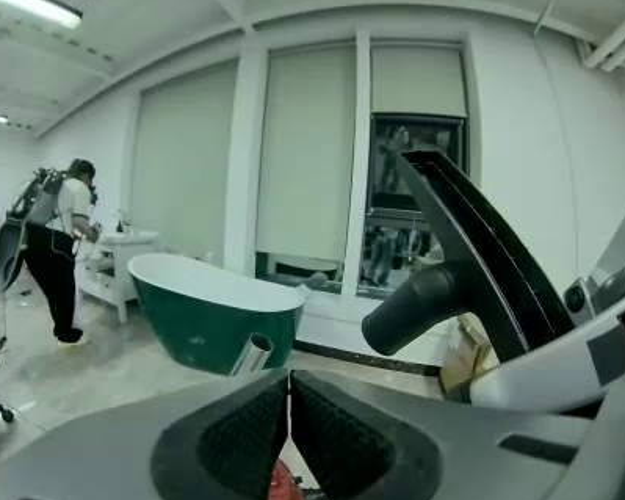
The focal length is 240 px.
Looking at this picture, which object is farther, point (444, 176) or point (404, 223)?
point (404, 223)

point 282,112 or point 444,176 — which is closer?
point 444,176

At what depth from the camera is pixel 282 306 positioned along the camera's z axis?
1382mm

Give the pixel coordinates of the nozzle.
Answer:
[478, 248]

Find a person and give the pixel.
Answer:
(58, 248)

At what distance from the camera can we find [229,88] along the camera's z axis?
1.837 m

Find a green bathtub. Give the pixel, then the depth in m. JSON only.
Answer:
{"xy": [215, 312], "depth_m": 1.206}

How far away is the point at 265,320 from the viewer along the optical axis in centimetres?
126.8

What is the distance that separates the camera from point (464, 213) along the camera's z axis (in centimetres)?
15.8

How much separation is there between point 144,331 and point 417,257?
2.289 m

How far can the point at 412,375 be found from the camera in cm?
154.1

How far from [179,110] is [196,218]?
3.867 feet

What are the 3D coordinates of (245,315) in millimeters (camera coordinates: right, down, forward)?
(-363, 361, 1229)

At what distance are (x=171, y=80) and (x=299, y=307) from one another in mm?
2705

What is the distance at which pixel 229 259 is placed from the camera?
1.853 m

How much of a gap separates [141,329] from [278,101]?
226.6 centimetres

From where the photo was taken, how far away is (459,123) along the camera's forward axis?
151.8 centimetres

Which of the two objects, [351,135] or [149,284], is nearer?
[149,284]

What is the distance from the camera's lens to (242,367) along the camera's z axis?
25.2 centimetres

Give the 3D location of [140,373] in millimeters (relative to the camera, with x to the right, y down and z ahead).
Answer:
(-1058, 782, 1150)
